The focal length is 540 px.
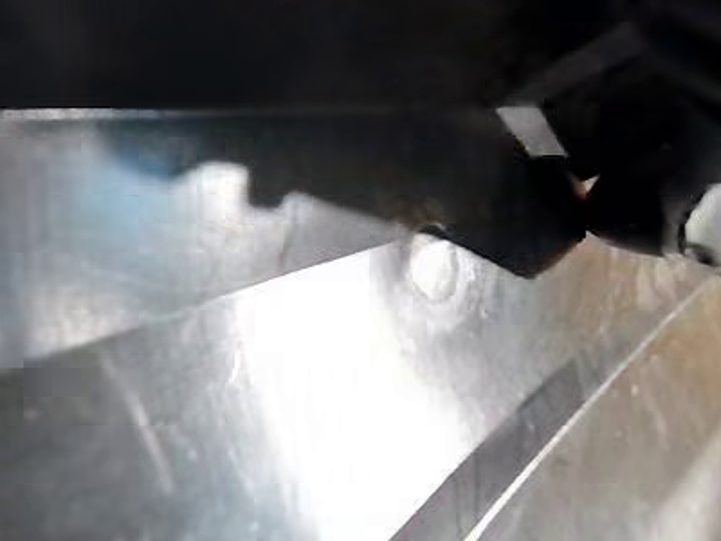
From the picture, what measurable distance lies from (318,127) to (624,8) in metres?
0.05

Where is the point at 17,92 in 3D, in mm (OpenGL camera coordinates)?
(-44, 23, -72)

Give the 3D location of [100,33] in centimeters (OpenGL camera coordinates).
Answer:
(-3.3, 3.0, -6.9)

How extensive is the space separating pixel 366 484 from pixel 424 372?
21 mm

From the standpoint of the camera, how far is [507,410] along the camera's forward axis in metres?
0.11

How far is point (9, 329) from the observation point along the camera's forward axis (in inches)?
2.52

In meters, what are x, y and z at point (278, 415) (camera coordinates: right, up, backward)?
(-0.011, -0.021, -0.080)

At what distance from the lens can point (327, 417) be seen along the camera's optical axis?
0.08m

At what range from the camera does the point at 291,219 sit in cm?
8.8

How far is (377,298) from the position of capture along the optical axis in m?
0.09

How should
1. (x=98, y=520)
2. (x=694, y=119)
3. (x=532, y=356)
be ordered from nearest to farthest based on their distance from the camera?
(x=98, y=520) < (x=694, y=119) < (x=532, y=356)

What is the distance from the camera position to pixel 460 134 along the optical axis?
11.3cm

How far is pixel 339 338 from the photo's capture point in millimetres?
88

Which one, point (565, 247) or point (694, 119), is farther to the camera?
point (565, 247)

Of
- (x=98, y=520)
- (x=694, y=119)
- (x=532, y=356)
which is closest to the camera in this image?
(x=98, y=520)

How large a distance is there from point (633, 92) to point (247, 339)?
84mm

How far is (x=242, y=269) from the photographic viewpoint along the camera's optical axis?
3.21 inches

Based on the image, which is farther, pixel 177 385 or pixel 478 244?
pixel 478 244

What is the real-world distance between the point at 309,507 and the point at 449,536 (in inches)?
1.05

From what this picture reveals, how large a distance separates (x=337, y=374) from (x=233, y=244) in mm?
26

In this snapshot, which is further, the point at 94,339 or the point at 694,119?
the point at 694,119

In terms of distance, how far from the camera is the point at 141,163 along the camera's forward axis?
7.7cm
